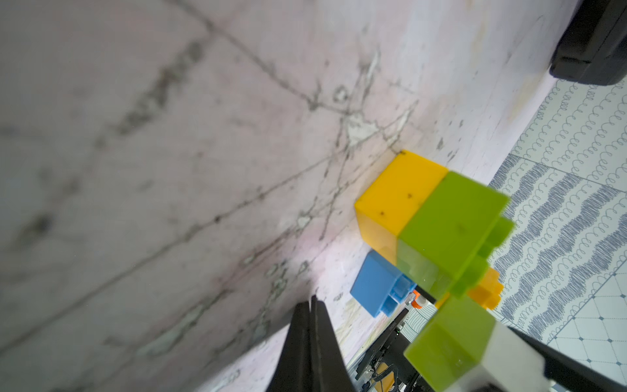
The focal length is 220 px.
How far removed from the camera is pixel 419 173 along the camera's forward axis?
82 millimetres

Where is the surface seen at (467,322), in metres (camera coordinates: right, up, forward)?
(0.072, -0.056, 0.100)

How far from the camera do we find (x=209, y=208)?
4.3cm

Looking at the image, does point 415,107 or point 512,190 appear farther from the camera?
point 512,190

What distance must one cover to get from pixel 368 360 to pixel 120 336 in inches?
17.90

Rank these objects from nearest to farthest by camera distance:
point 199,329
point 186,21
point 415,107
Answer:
point 186,21
point 199,329
point 415,107

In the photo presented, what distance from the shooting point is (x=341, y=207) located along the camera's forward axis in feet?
0.26

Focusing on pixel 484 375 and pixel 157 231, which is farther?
pixel 484 375

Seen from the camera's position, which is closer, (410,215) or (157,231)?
(157,231)

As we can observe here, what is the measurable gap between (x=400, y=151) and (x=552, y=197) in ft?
2.29

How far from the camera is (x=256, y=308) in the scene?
2.81 inches

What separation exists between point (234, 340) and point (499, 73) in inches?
7.77

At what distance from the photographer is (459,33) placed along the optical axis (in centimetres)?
7.8

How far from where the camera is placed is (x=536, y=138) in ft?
1.79

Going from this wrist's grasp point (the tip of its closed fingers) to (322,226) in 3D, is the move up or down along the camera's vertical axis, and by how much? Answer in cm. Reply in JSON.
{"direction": "up", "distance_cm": 3.9}

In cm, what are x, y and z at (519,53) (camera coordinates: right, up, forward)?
(14.3, 8.8, 14.9)

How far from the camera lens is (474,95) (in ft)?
0.41

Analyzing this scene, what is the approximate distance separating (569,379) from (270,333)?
0.13 m

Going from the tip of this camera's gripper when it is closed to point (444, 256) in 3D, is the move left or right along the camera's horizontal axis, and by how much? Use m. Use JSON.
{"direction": "right", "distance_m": 0.041}

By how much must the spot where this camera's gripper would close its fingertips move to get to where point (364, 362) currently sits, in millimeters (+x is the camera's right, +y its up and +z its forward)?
(98, -236, 296)

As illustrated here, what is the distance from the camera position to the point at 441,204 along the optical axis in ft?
0.24

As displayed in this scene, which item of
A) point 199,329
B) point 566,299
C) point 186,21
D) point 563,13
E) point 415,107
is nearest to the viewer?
point 186,21

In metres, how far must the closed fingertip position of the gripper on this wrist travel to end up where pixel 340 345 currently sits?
0.13

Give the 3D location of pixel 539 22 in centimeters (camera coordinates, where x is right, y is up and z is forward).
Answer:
(15.6, 10.7, 14.8)

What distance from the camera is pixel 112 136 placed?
28mm

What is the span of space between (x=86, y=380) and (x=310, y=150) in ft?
0.20

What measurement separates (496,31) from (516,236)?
66.5 centimetres
